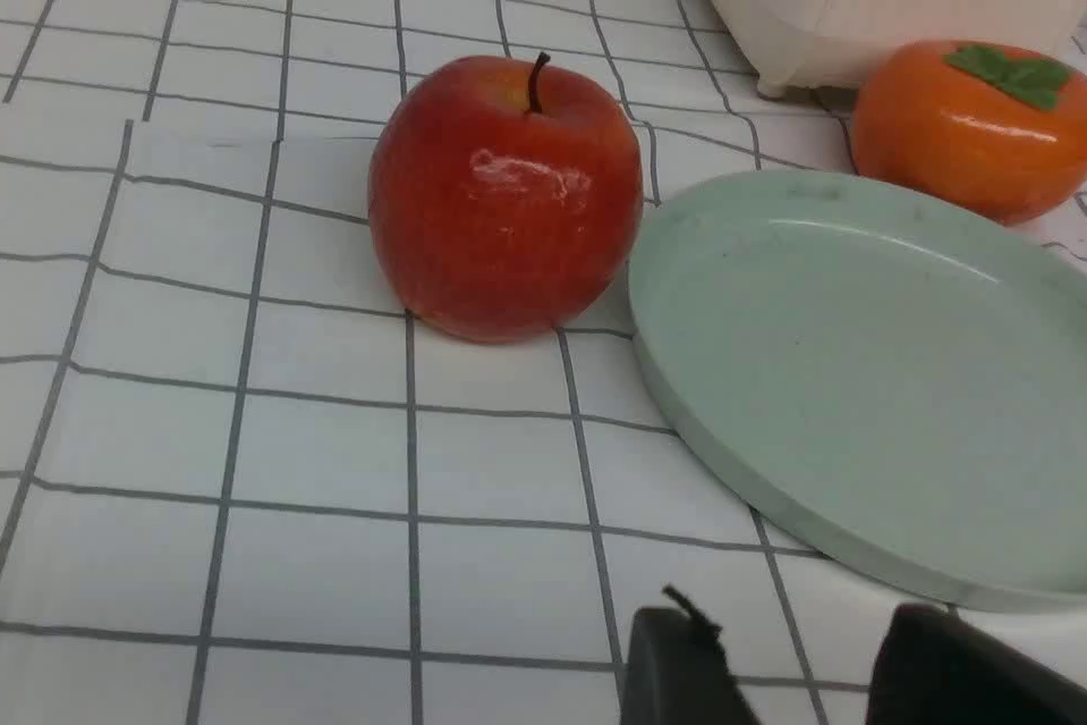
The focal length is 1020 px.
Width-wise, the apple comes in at seventy-five millimetres.
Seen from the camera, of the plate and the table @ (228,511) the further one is the plate.
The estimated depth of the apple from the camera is two hundred sixty-one millimetres.
